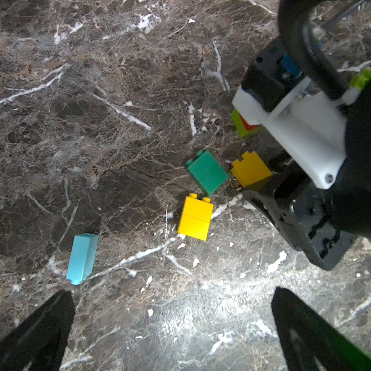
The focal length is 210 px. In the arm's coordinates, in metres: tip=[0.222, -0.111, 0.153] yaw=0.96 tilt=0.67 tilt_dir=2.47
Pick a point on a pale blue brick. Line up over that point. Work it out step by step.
Pale blue brick: pixel (82, 258)
Spot straight below the gripper: (163, 254)
Gap right in the picture ≈ -0.079 m
Gap up in the picture ≈ 0.001 m
Picture right, in the arm's axes = (cos(yaw), sin(yaw)) = (cos(0.96), sin(0.96)) = (0.574, 0.819)
Picture up, in the arm's axes = (-sin(yaw), cos(yaw)) = (-0.819, 0.574)
Move = gap right · picture right + gap up · picture up = -0.079 · (0.574, 0.819) + 0.001 · (-0.819, 0.574) = (-0.046, -0.064) m
Goal = tip + move = (0.222, -0.111) + (-0.046, -0.064) = (0.176, -0.175) m
Distance to move = √((-0.046)² + (-0.064)²) = 0.079 m
Lined up to begin with (within 0.02 m)? 0.079 ≥ 0.02, so no
